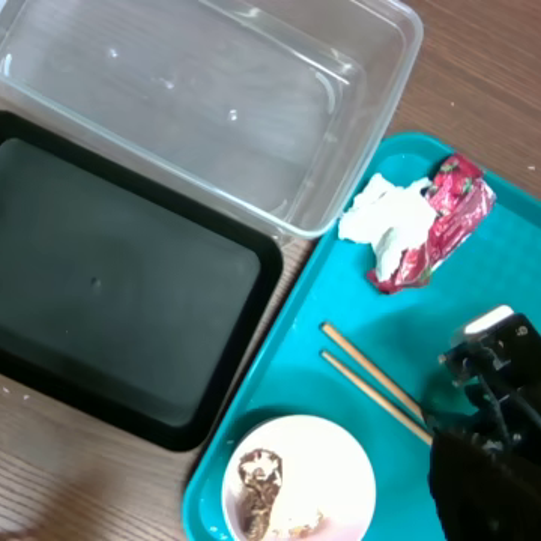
If a curtain were drawn across the photo starting from the left edge, would the red wrapper seen at [460, 196] be hidden before the centre is? No
For the shortest reach from an image edge to the red wrapper seen at [460, 196], should the arm enter from the left or right edge? Right
